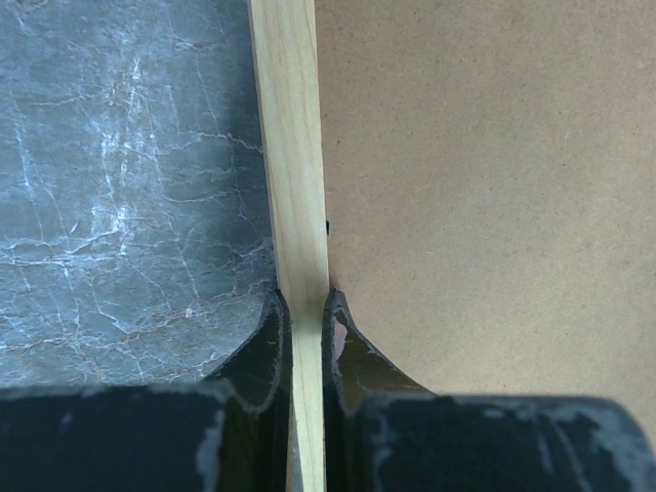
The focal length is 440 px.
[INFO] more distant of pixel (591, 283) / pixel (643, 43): pixel (591, 283)
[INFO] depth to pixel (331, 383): 7.6 cm
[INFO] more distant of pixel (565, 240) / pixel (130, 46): pixel (565, 240)
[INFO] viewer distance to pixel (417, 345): 17.0 cm
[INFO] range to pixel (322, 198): 12.6 cm
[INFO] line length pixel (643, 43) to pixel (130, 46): 15.1 cm
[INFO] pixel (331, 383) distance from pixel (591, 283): 14.1 cm
